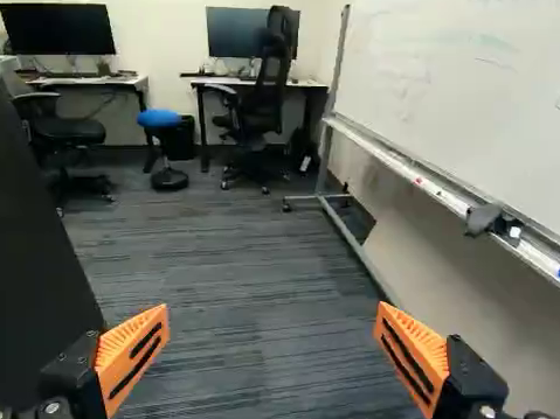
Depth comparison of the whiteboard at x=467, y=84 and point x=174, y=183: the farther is point x=174, y=183.
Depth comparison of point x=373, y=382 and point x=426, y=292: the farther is point x=426, y=292.
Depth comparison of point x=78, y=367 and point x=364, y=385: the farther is point x=364, y=385.
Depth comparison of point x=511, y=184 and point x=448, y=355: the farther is point x=511, y=184.
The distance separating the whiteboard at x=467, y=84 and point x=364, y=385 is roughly 108.0 cm.
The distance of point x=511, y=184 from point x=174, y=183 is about 219.1 cm.
